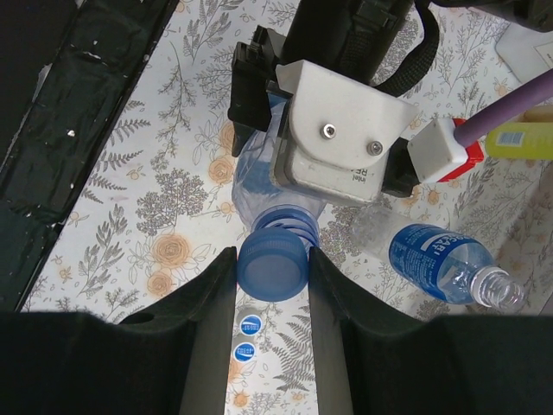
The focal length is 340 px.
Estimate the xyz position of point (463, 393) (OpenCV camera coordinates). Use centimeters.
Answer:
(1.8, 1.8, 3.2)

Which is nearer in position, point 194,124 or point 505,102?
point 505,102

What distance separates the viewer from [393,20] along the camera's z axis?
16.3 centimetres

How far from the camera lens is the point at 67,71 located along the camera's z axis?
1.050 feet

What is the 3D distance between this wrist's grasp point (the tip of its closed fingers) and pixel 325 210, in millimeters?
280

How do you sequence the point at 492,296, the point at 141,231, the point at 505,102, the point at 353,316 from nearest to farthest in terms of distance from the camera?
1. the point at 353,316
2. the point at 505,102
3. the point at 492,296
4. the point at 141,231

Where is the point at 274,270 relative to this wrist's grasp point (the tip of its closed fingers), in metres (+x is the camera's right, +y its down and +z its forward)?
(0.000, 0.004, -0.014)

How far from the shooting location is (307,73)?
0.120 m

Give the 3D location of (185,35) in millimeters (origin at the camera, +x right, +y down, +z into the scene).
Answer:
(-92, -177, 339)

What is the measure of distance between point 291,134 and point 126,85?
11.02 inches

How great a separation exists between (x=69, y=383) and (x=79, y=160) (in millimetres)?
361

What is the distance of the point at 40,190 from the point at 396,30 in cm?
34.8

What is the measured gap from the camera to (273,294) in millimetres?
141

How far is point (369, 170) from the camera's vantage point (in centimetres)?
13.2

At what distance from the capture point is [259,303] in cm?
42.4

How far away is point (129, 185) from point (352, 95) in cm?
29.4

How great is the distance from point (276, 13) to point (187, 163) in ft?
0.608

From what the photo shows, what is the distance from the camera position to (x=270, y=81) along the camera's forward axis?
18.6cm

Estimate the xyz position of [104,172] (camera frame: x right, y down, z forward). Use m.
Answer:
(-0.176, -0.040, 0.346)

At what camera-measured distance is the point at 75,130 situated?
0.334 metres

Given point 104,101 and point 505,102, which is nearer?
point 505,102

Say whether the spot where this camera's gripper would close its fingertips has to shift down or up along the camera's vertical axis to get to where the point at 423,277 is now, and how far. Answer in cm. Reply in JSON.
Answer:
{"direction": "down", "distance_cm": 3.8}

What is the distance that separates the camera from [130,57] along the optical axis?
333 mm

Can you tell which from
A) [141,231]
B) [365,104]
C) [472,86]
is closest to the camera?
[365,104]

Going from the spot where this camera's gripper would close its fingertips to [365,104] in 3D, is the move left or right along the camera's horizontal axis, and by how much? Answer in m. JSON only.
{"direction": "right", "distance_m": 0.035}

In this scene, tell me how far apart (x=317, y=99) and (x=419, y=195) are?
1.241 ft
